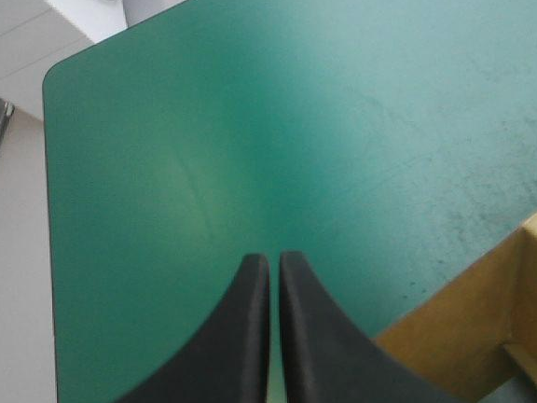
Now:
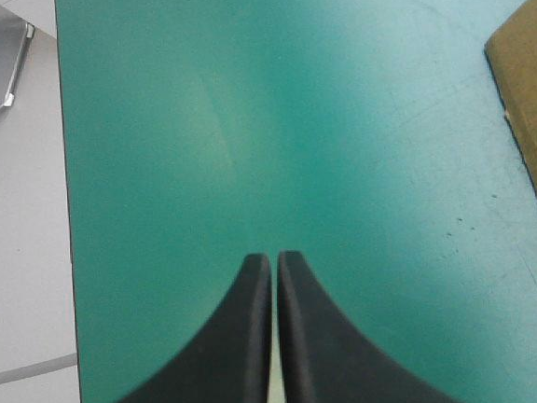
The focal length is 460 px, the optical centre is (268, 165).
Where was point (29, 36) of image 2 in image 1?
[8, 114]
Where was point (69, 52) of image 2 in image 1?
[57, 136]
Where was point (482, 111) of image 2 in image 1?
[424, 187]
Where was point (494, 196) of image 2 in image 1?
[440, 261]
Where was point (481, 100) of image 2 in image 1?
[423, 177]
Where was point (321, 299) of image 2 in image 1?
on the gripper
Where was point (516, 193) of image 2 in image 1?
[457, 259]
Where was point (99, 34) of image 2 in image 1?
[86, 119]
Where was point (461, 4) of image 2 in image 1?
[402, 97]
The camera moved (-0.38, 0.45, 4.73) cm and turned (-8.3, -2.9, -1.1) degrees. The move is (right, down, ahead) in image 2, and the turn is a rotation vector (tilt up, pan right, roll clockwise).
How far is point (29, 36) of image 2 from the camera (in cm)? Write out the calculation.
In image 1: (8, 114)
Lens distortion: small
Without the rotation = (8, 114) rotated by (8.3, 2.9, 1.1) degrees = (33, 42)
Disparity in y = 42 - 36 = 6 px, too small to triangulate
Depth by eye ≈ 196.6 cm
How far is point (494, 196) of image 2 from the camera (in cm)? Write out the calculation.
In image 1: (440, 261)
Lens distortion: small
Without the rotation = (440, 261) rotated by (8.3, 2.9, 1.1) degrees = (462, 198)
Disparity in x = 462 - 494 = -32 px
Pixels from centre = 462 - 268 = 194 px
Depth = (focal length · move right - pixels from centre · move ahead) / disparity = (460 · (-0.38) - 194 · 4.73) / (-32) = (-174.8 - 917.62) / (-32) = -1092.42 / (-32) = 34.1 cm
